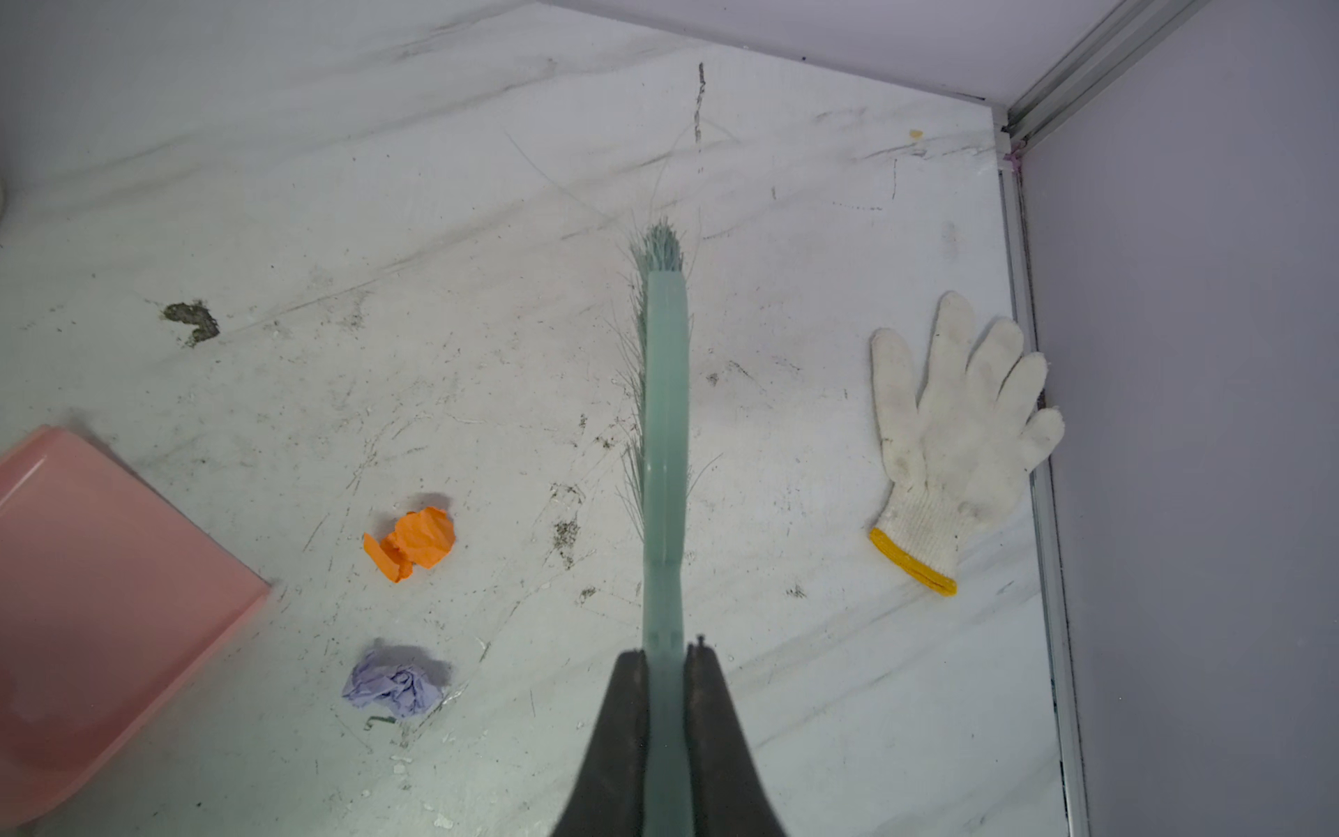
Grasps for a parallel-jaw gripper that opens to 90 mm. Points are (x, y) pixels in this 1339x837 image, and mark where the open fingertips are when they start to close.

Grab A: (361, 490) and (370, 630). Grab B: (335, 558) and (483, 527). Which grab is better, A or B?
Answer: B

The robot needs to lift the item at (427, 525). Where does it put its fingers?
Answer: [[398, 499], [432, 589]]

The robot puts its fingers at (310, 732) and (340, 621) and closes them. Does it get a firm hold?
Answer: No

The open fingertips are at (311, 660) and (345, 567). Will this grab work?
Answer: No

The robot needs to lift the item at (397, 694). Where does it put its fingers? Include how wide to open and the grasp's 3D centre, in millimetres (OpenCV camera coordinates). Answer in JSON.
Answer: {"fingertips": [[377, 740], [407, 633]], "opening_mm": 51, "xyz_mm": [-148, 145, 259]}

